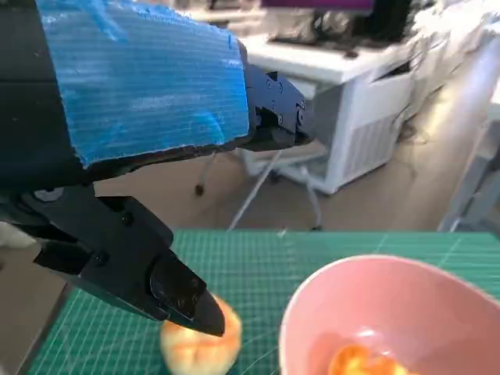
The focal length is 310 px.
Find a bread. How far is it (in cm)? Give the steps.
Location: (191, 351)
Edge pixels: (166, 362), (240, 324)
Apparent span = sqrt((240 - 166)**2 + (362 - 324)**2) = 83 px
Physical span ~ 7.2 cm
Depth = focal length * physical span / apparent span = 310 * 7.2 / 83 = 26.9 cm
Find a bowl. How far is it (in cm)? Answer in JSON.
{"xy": [401, 308], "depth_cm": 28.8}
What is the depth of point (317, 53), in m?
1.23
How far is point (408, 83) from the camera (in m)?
1.50
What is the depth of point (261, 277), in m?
0.38
